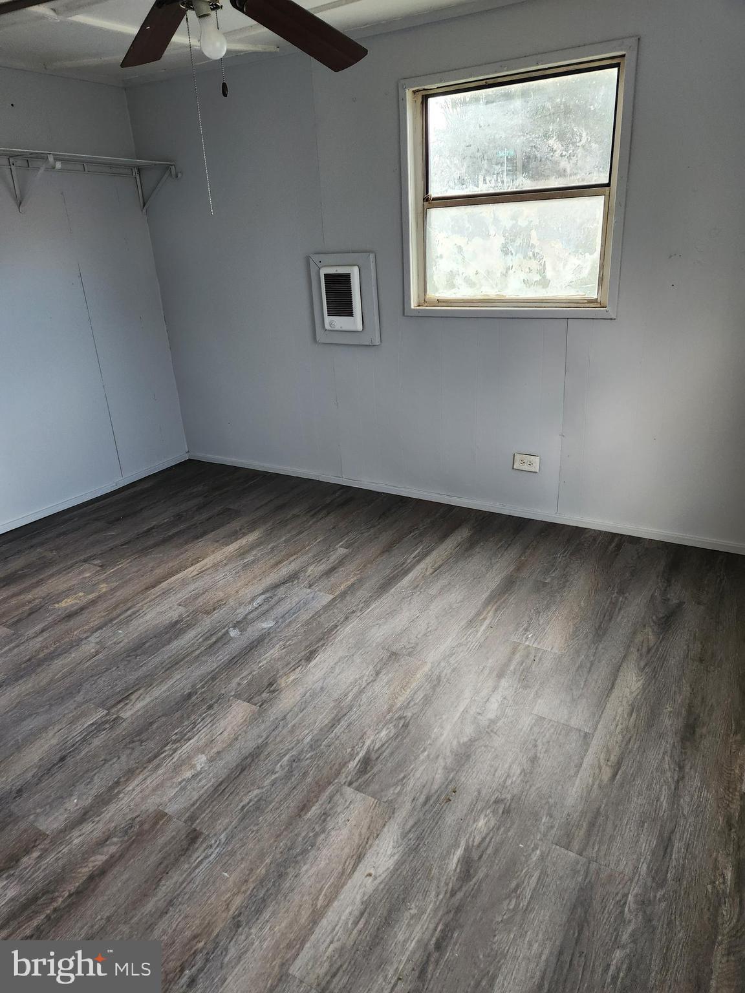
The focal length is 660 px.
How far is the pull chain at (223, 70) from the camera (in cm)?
159.9
